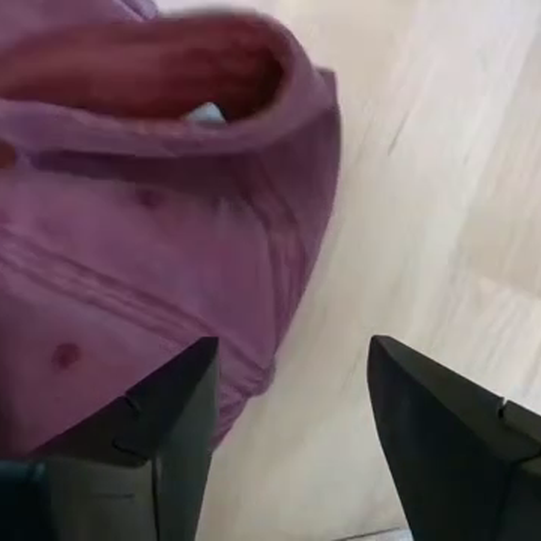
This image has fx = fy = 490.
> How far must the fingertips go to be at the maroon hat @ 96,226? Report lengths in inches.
2.9 inches from the fingertips.
